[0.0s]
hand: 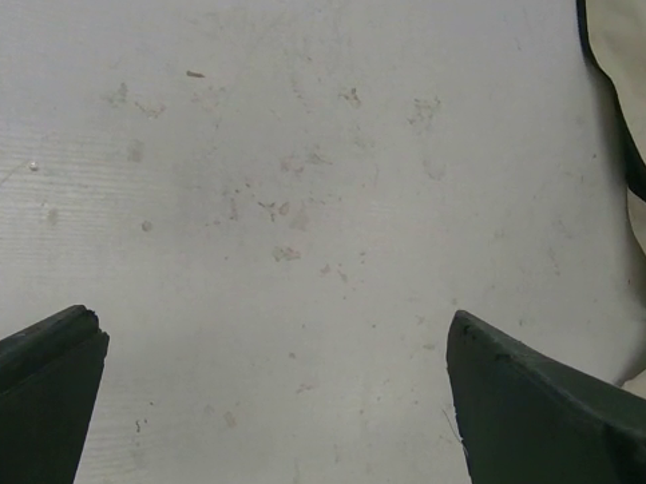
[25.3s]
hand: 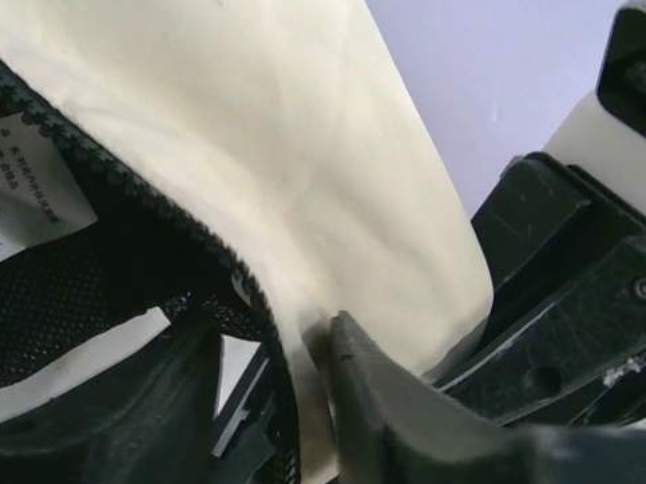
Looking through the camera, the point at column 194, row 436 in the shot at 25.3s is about twelve centimetres away.
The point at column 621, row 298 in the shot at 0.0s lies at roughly fifty-nine centimetres from the camera.
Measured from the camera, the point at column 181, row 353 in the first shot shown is thirty-eight centimetres away.
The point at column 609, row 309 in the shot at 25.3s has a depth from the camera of fifteen centimetres.
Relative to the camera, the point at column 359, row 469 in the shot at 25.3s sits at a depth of nine centimetres.
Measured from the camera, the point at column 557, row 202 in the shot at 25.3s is sixteen centimetres away.
